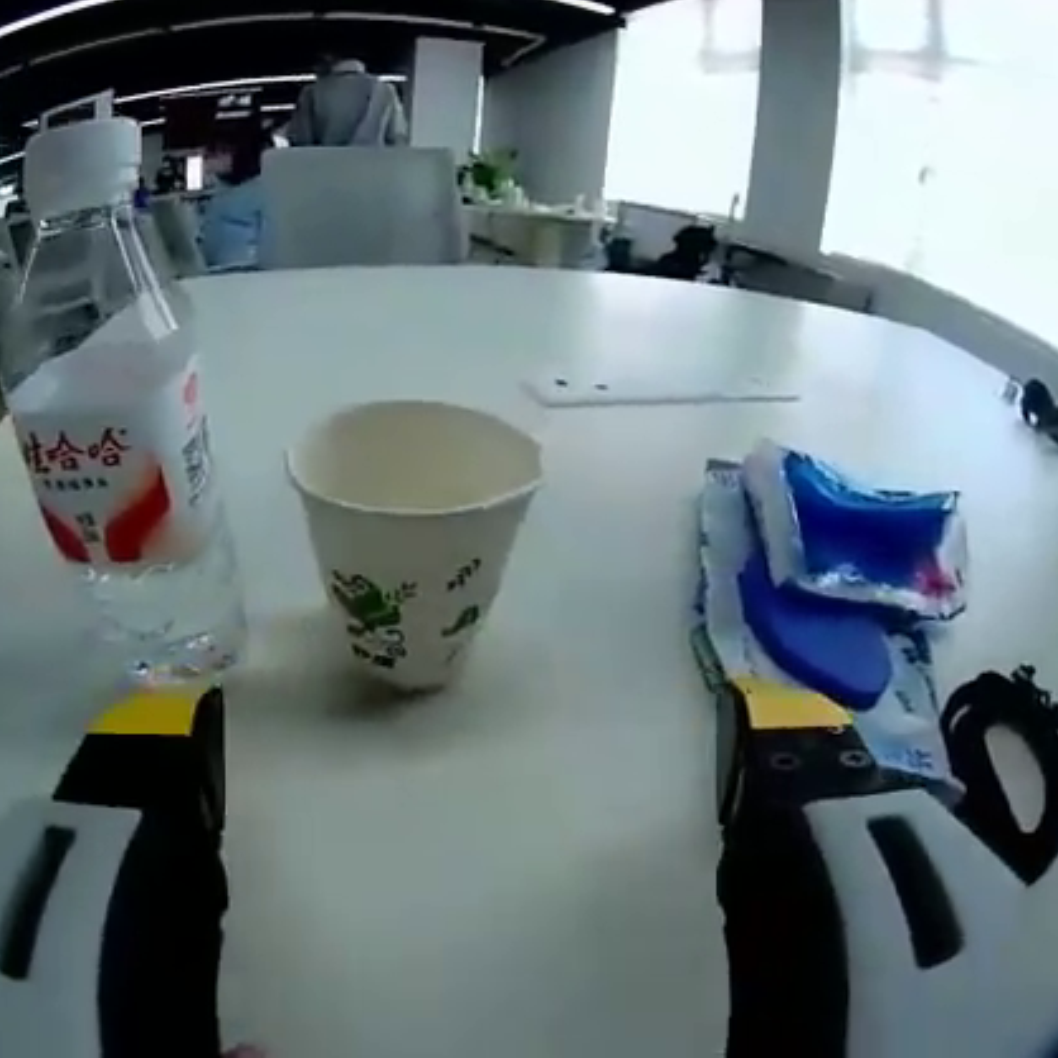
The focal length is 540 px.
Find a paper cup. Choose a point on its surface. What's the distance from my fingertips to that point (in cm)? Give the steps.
Where the fingertips would meet: pixel (442, 673), depth ≈ 12.4 cm
Paper cup: pixel (416, 489), depth ≈ 18.3 cm
Ahead = object depth - fingertip depth = 18.3 - 12.4 = 5.9 cm
Right of the fingertips ≈ -1.0 cm
Down from the fingertips ≈ -4.3 cm
Distance = √(ahead² + right² + down²) = √(5.9² + (-1.0)² + (-4.3)²) = 7.4 cm
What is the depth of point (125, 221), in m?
0.105
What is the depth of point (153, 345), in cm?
11.4
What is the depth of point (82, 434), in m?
0.105
